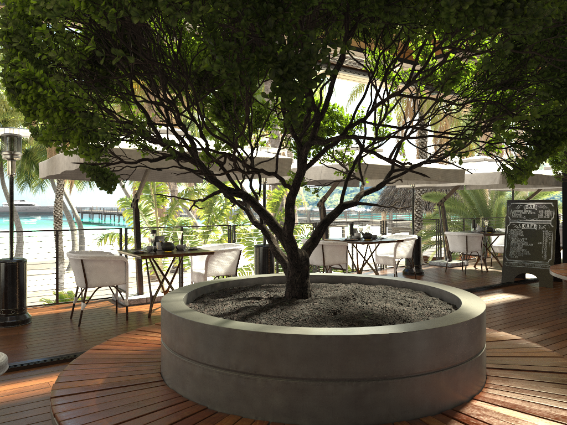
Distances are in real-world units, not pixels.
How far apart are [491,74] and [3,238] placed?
6125cm

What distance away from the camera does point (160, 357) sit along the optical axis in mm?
2553

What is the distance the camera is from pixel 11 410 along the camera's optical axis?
124 inches

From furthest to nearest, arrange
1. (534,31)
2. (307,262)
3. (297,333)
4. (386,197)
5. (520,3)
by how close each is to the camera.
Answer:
(386,197) → (307,262) → (297,333) → (534,31) → (520,3)

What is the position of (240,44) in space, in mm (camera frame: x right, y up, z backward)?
(-288, 1052, -3256)

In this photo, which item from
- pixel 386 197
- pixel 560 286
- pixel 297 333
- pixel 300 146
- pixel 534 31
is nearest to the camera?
pixel 534 31

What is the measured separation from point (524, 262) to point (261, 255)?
172 inches

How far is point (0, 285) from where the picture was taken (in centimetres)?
532

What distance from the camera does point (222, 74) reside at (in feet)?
4.32

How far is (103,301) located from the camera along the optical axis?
21.9 ft

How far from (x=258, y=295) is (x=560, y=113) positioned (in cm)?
163

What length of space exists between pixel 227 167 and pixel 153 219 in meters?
8.67

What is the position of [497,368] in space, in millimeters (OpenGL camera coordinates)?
(1036, -800, -2376)

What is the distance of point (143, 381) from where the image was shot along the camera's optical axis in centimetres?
220

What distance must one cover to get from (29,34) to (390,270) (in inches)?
340

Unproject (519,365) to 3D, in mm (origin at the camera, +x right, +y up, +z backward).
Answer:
(1155, -797, -2408)

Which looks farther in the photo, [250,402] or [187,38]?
[187,38]

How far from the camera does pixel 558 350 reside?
4.42 metres

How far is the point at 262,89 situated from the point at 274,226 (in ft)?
80.1

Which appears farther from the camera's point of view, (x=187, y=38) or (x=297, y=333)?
(x=187, y=38)

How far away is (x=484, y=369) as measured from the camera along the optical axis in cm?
216

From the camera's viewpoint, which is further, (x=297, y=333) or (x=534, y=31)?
(x=297, y=333)

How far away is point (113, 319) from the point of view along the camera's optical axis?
18.5ft
